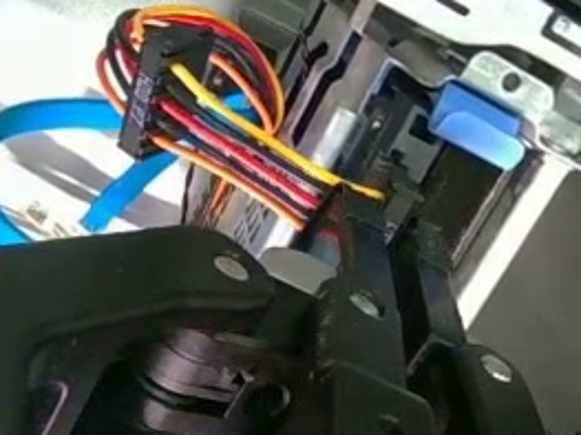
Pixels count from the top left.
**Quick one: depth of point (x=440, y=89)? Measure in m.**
0.157 m

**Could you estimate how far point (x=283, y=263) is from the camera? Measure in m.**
0.133 m

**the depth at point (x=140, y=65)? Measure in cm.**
16.0 cm

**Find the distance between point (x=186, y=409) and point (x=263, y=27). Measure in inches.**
2.4 in

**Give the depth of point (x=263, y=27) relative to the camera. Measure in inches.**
5.4 in

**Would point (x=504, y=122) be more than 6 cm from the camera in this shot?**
Yes

